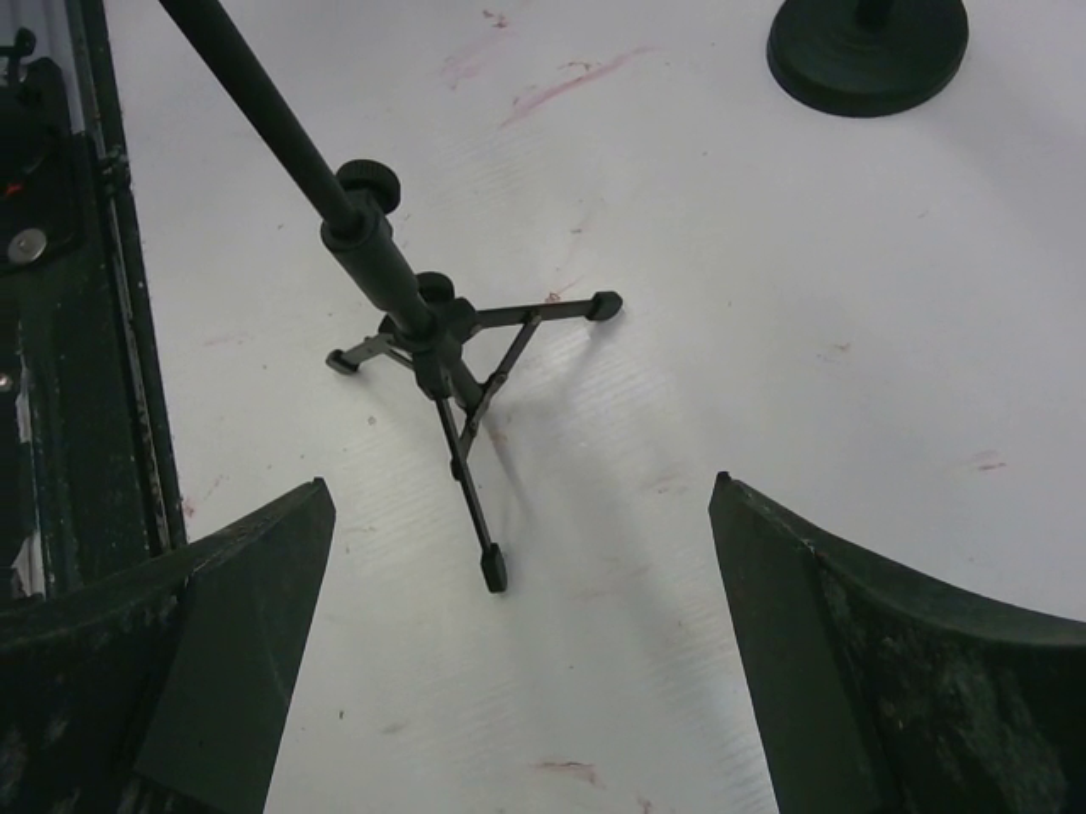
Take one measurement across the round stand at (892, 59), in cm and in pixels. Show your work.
Real size ≈ 10.6 cm
Opposite edges: (767, 59), (962, 59)
Apparent size = 962 - 767 = 195 px
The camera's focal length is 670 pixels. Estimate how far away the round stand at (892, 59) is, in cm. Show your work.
Distance = focal length * real size / apparent size = 670 * 10.6 / 195 = 36.4 cm
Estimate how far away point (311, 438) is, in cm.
36.8
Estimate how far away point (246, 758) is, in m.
0.107
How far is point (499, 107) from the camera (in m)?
0.431
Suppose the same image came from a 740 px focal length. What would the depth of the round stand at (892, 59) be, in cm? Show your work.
Distance = focal length * real size / apparent size = 740 * 10.6 / 195 = 40.2 cm
